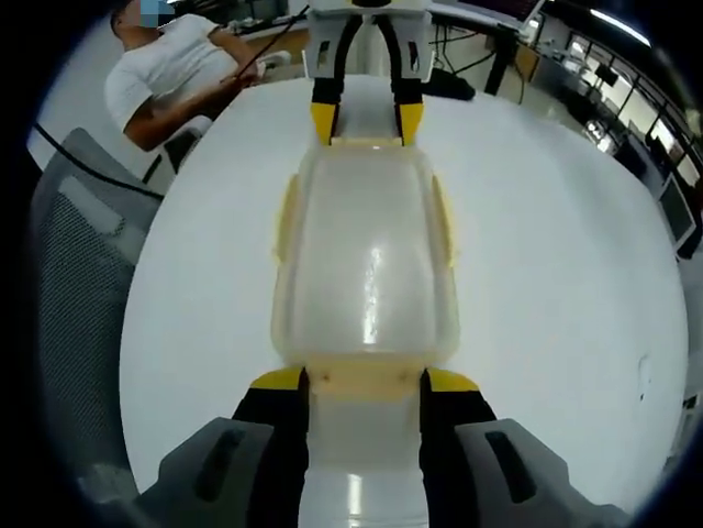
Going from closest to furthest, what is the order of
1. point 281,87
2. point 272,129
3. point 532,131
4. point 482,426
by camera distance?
point 482,426, point 272,129, point 532,131, point 281,87

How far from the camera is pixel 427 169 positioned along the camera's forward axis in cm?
17.9

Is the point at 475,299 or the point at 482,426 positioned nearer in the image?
the point at 482,426

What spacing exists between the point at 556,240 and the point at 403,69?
19.3 cm

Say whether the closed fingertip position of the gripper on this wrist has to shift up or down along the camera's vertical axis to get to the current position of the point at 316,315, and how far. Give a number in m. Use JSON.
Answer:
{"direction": "up", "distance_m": 0.028}

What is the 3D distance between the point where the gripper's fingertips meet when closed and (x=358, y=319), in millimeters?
29

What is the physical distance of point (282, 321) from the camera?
0.431 ft

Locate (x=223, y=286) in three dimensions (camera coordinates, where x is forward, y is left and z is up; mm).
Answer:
(140, 95, -13)

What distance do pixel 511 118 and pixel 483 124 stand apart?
0.09 metres

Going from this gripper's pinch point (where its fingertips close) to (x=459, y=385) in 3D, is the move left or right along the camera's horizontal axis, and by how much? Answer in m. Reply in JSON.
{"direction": "right", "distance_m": 0.029}

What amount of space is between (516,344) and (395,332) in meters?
0.08

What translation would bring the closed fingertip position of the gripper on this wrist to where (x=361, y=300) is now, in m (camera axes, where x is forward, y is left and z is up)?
(0.009, 0.011, 0.036)

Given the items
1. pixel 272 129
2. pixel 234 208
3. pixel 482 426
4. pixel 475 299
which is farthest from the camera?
pixel 272 129

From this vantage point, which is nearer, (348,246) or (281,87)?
(348,246)

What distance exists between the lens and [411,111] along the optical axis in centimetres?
14.9

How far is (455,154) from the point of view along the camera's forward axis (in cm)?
19.0

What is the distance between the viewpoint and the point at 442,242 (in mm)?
150

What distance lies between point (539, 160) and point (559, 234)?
0.12 metres

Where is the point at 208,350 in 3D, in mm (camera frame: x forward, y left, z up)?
(123, 101, -54)

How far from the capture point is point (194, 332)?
0.13m

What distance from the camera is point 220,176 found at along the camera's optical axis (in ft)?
0.60

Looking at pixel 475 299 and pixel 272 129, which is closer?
pixel 475 299

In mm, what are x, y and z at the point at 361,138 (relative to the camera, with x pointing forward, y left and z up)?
(196, -1, 123)

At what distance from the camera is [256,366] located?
0.395 ft

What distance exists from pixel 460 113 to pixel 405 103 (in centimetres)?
13.9

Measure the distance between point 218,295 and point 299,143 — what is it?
0.15 metres

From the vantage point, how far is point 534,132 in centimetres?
23.0
